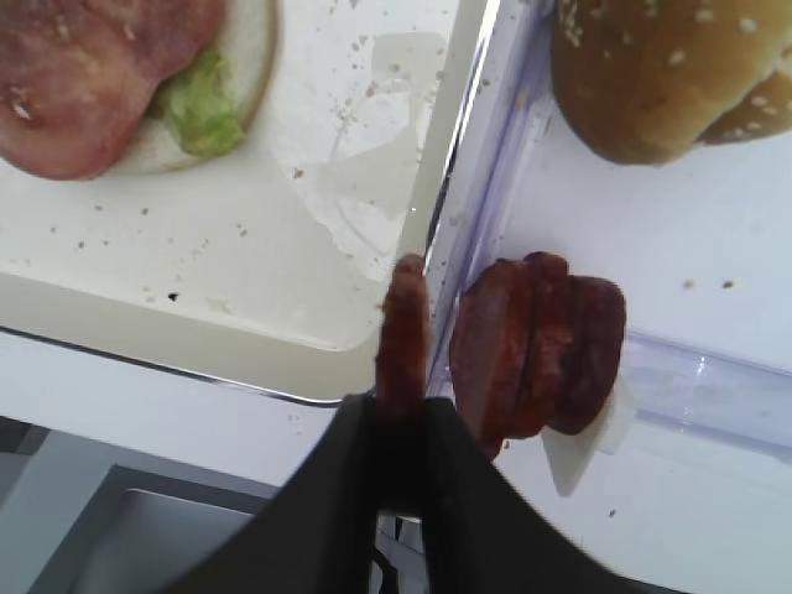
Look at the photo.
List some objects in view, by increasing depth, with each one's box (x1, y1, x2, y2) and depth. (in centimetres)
sesame seed bun: [552, 0, 792, 163], 11.9 cm
round bread slice: [700, 50, 792, 145], 12.7 cm
pink ham slice: [0, 0, 225, 179], 18.0 cm
round bread slice: [106, 0, 277, 174], 18.6 cm
green lettuce leaf: [151, 46, 245, 158], 18.7 cm
white rectangular tray: [429, 0, 792, 459], 21.3 cm
white rectangular tray: [0, 0, 488, 398], 22.5 cm
clear plastic tray: [428, 0, 792, 458], 23.0 cm

